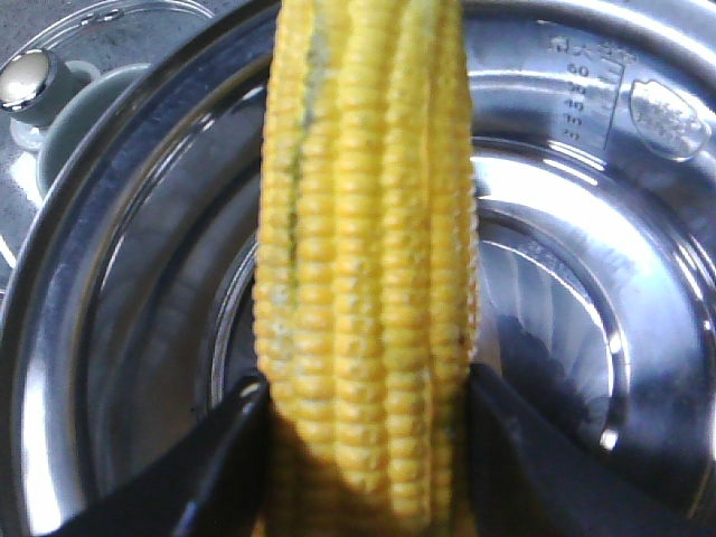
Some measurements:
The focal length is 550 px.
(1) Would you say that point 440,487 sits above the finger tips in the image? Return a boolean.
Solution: False
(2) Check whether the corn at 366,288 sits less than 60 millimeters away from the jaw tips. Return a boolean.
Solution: True
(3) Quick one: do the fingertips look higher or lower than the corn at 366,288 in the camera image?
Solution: Lower
